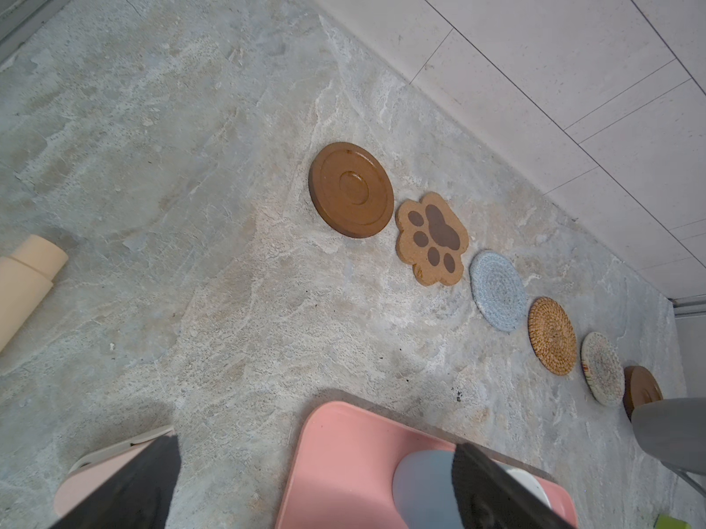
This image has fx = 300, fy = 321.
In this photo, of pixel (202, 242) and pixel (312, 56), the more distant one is pixel (312, 56).
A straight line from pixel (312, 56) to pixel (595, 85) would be 39.8 centimetres long.
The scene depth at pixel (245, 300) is 25.9 centimetres.
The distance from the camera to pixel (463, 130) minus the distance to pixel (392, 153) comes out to 13.0 centimetres.
